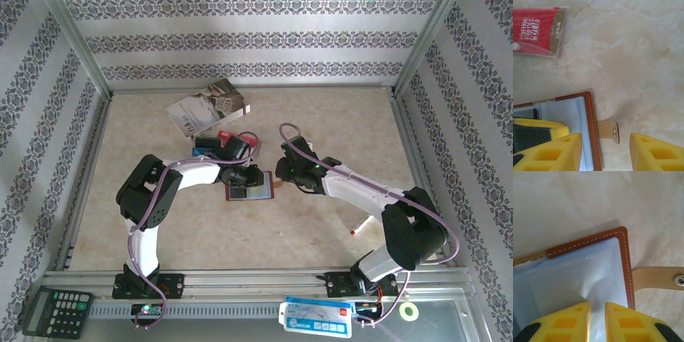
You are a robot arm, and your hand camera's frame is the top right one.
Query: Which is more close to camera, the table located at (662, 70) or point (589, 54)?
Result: The table located at (662, 70)
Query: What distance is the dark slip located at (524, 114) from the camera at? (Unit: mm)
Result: 216 millimeters
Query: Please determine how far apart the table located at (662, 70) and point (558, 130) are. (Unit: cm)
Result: 13.7 centimeters
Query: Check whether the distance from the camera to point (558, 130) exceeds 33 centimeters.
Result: No
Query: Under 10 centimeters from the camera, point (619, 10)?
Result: No
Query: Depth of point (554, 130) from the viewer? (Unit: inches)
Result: 5.8 inches
